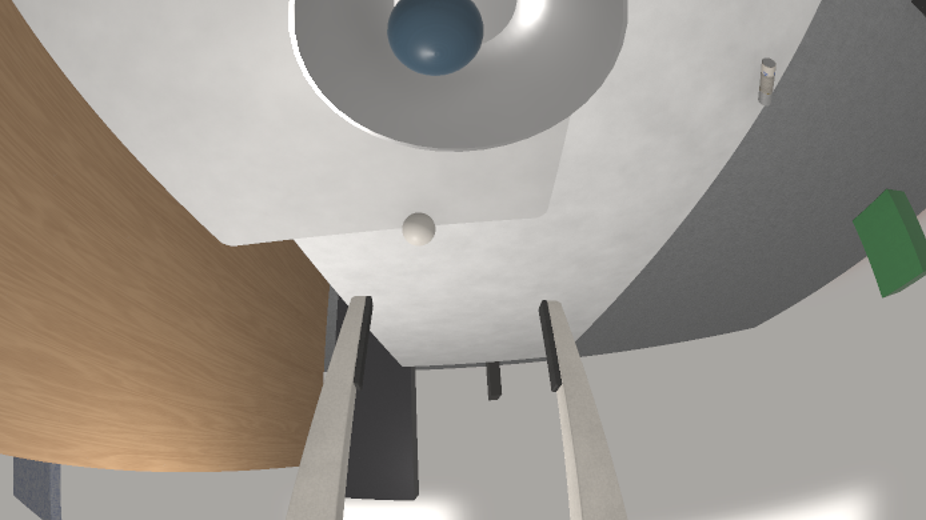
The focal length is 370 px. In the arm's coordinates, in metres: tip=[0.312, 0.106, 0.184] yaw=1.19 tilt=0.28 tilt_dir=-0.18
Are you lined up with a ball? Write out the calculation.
Ball: pixel (435, 30)
Spot straight below the gripper: (439, 50)
Error right in the image: about -0.005 m
Error up in the image: about 0.045 m
Image right, in the arm's axes = (cos(yaw), sin(yaw)) = (cos(1.19), sin(1.19)) = (0.372, 0.928)
Image up, in the arm's axes = (-sin(yaw), cos(yaw)) = (-0.928, 0.372)
Move = error right * image right + error up * image up = -0.005 * (0.372, 0.928) + 0.045 * (-0.928, 0.372) = (-0.044, 0.012) m
Target = tip + move = (0.312, 0.106) + (-0.044, 0.012) = (0.268, 0.118) m
Length of the move = sqrt((-0.044)^2 + 0.012^2) = 0.046 m
Lined up (within 0.02 m)? 0.046 >= 0.02, so no
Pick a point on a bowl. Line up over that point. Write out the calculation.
Bowl: pixel (518, 63)
Spot straight below the gripper: (439, 50)
Error right in the image: about 0.055 m
Error up in the image: about -0.002 m
Image right, in the arm's axes = (cos(yaw), sin(yaw)) = (cos(1.19), sin(1.19)) = (0.372, 0.928)
Image up, in the arm's axes = (-sin(yaw), cos(yaw)) = (-0.928, 0.372)
Move = error right * image right + error up * image up = 0.055 * (0.372, 0.928) + (-0.002) * (-0.928, 0.372) = (0.022, 0.050) m
Target = tip + move = (0.312, 0.106) + (0.022, 0.050) = (0.334, 0.156) m
Length of the move = sqrt(0.022^2 + 0.050^2) = 0.055 m
Lined up to begin with (within 0.02 m)? 0.055 >= 0.02, so no
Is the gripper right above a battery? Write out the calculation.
Battery: pixel (766, 80)
Spot straight below the gripper: (439, 50)
Error right in the image: about 0.290 m
Error up in the image: about 0.032 m (as if seen from straight overhead; perspective puts the point's pixel below the landing spot)
Image right, in the arm's axes = (cos(yaw), sin(yaw)) = (cos(1.19), sin(1.19)) = (0.372, 0.928)
Image up, in the arm's axes = (-sin(yaw), cos(yaw)) = (-0.928, 0.372)
Move = error right * image right + error up * image up = 0.290 * (0.372, 0.928) + 0.032 * (-0.928, 0.372) = (0.078, 0.281) m
Target = tip + move = (0.312, 0.106) + (0.078, 0.281) = (0.390, 0.387) m
Length of the move = sqrt(0.078^2 + 0.281^2) = 0.292 m
Lined up (within 0.02 m)? 0.292 >= 0.02, so no
